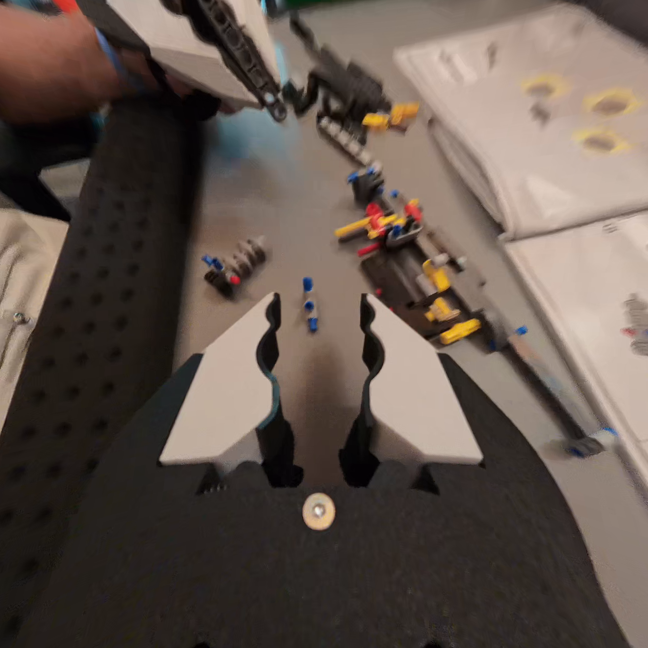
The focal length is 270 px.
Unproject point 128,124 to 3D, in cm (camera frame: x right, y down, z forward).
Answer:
(-18.8, -19.2, 26.2)

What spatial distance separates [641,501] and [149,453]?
8.60 inches

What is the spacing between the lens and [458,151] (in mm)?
222

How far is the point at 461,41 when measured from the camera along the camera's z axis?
0.940ft

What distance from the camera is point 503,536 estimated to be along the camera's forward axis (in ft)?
0.163

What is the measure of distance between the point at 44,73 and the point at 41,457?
348 millimetres

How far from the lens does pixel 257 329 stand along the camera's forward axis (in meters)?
0.105

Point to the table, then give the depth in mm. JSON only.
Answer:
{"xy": [252, 182], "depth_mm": 246}

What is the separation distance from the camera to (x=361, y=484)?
0.151m

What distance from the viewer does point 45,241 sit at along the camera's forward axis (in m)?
0.289

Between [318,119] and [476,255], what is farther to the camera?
[318,119]

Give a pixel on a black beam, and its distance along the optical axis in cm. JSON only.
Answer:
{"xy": [245, 70], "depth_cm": 12.8}

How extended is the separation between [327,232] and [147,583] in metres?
0.210

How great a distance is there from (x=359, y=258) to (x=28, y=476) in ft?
0.789

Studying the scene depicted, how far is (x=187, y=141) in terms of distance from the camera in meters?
0.254

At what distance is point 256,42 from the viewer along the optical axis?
12.9 cm

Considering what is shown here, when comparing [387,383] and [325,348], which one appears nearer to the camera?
[387,383]

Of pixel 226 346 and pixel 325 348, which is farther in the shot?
pixel 325 348

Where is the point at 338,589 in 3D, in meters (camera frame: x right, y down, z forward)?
(0.002, 0.040, 0.041)
